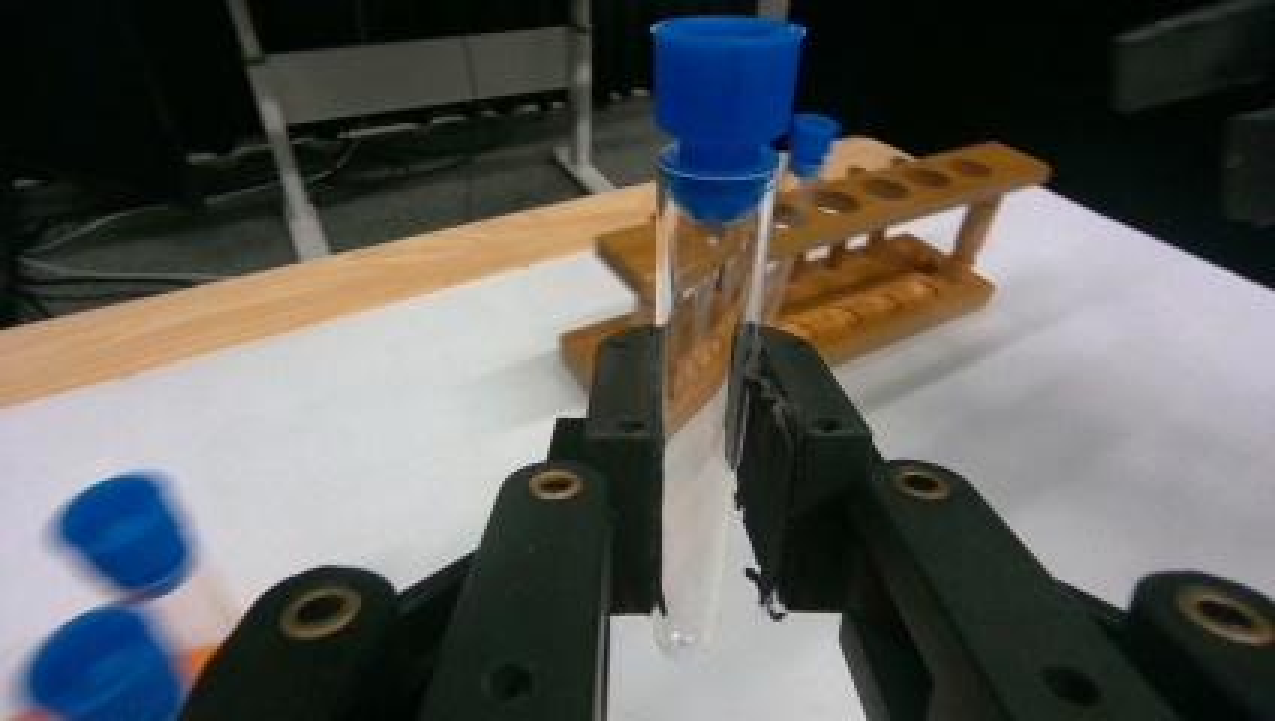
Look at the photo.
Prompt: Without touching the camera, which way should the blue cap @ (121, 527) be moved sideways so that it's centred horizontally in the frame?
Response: right

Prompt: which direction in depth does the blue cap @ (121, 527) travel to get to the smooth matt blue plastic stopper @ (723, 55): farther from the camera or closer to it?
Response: closer

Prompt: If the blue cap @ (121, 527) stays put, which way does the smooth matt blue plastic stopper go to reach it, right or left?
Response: left

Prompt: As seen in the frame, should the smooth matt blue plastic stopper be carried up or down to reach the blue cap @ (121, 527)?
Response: down

